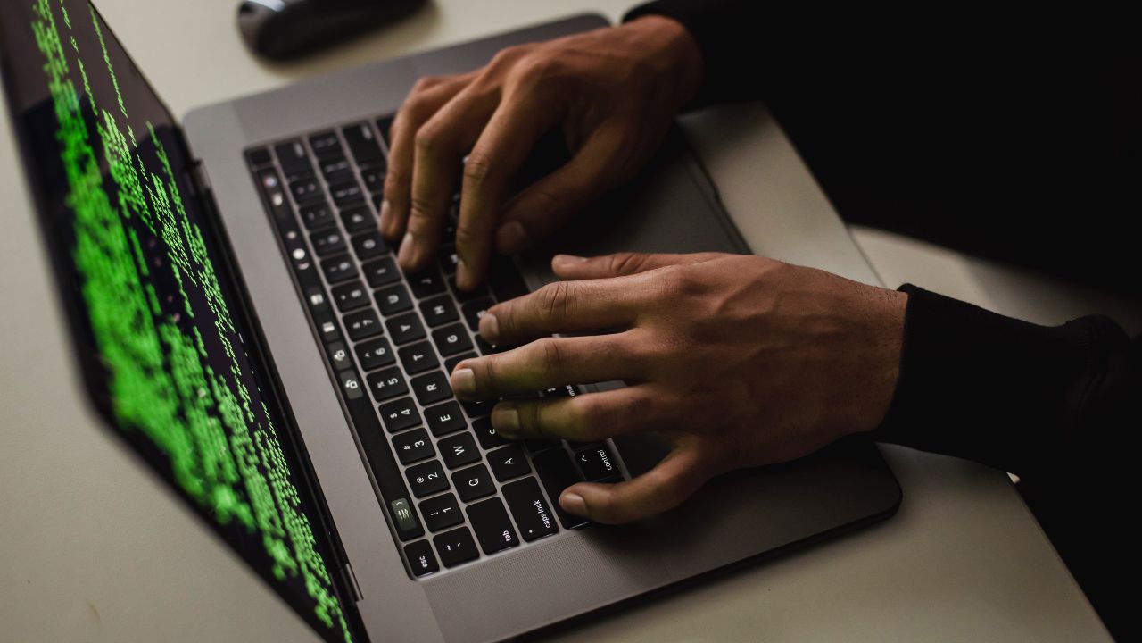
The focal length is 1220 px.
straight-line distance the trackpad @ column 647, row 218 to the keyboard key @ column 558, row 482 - 18.2 centimeters
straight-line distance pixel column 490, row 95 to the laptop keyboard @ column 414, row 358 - 16.8 centimeters
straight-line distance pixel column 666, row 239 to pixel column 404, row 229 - 14.8 centimeters
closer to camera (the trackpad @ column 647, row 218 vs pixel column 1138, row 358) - pixel column 1138, row 358
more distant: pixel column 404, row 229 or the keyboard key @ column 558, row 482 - pixel column 404, row 229
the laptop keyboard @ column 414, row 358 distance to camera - 63.7 centimeters
